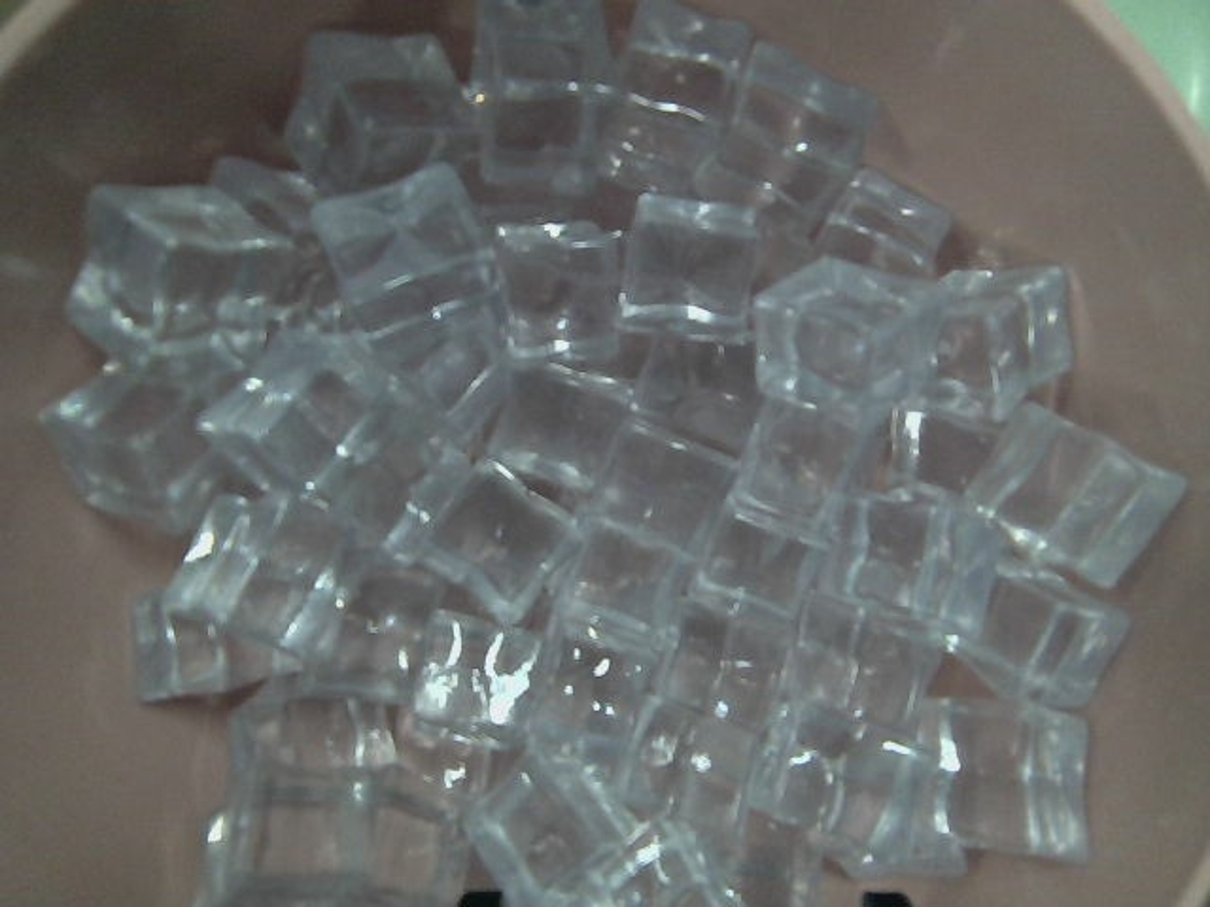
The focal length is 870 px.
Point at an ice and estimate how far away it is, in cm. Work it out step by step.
Position in the image: (691, 250)
Opposite edges: (626, 258), (754, 276)
Size in pixels = sqrt((754 - 626)^2 + (276 - 258)^2) = 129 px
Actual size: about 2.3 cm
Distance from the camera = focal length * actual size / size in pixels = 870 * 2.3 / 129 = 15.5 cm
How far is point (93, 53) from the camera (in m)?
0.107
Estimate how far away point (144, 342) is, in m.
0.132
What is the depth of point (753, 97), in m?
0.149
